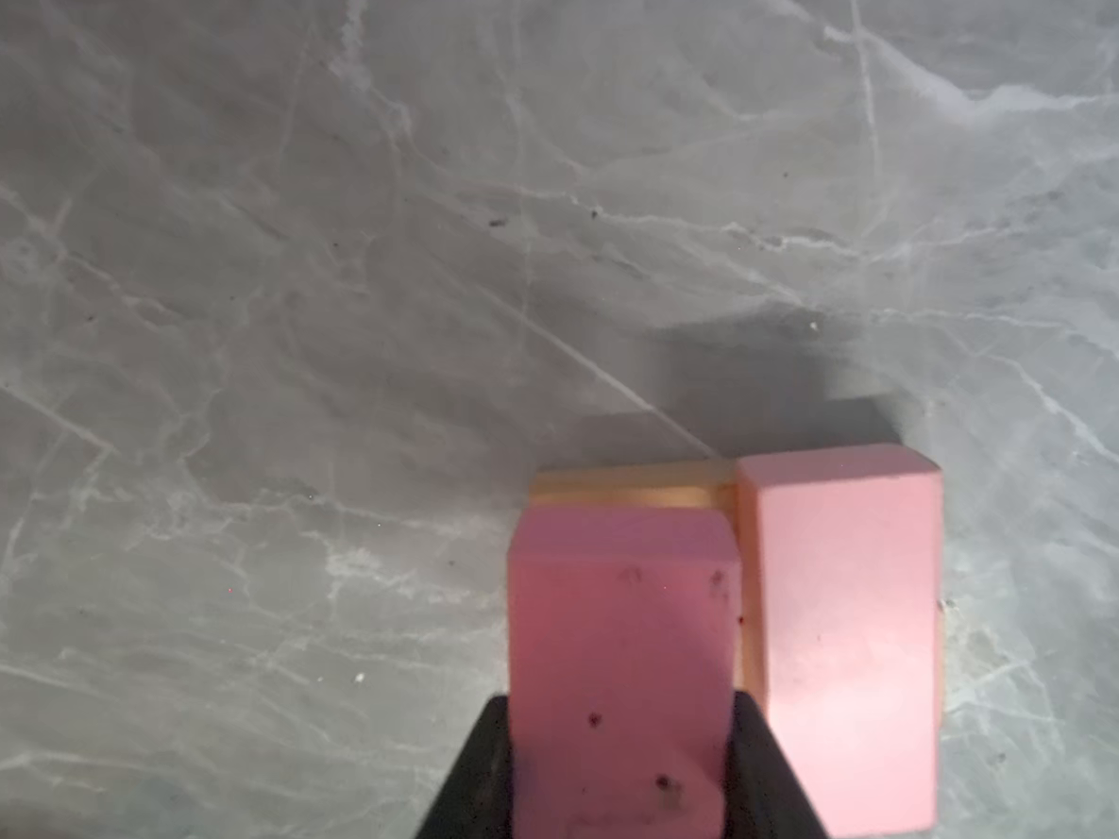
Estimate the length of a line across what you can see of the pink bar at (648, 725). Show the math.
True span: about 2.7 cm
Endpoints: (511, 725), (729, 725)
Apparent span = 729 - 511 = 218 px
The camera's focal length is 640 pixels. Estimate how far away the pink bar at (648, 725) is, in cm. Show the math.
Distance from the camera = focal length * true span / apparent span = 640 * 2.7 / 218 = 7.9 cm
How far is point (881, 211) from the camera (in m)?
0.121
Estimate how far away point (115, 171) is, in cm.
11.6
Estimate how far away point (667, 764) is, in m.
0.080
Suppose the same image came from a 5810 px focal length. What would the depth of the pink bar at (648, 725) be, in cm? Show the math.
Distance from the camera = focal length * true span / apparent span = 5810 * 2.7 / 218 = 72.0 cm
